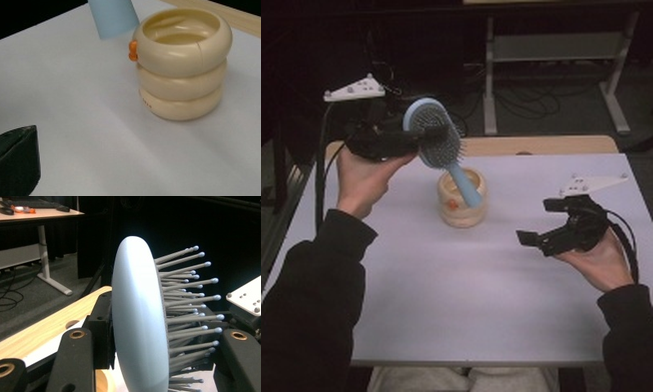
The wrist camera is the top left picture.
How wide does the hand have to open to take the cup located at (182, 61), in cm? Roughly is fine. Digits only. 10
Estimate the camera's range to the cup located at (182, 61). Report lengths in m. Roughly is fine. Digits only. 0.21
